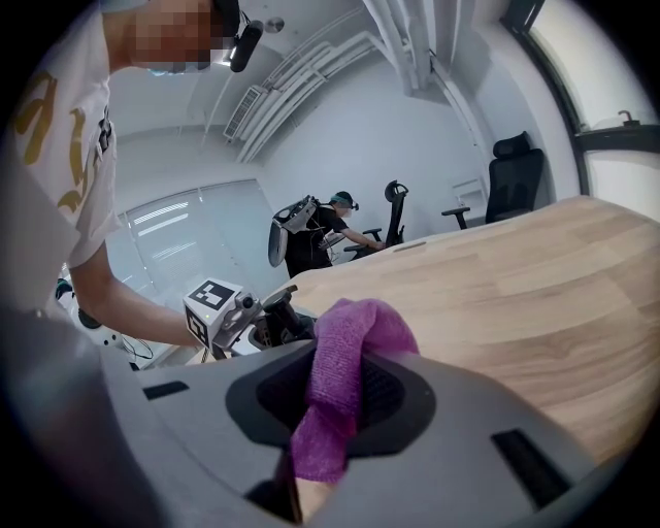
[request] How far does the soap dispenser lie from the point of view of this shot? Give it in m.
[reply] No soap dispenser in view
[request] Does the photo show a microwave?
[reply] No
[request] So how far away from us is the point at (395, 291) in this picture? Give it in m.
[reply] Roughly 0.31 m
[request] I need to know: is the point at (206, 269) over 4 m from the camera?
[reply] No
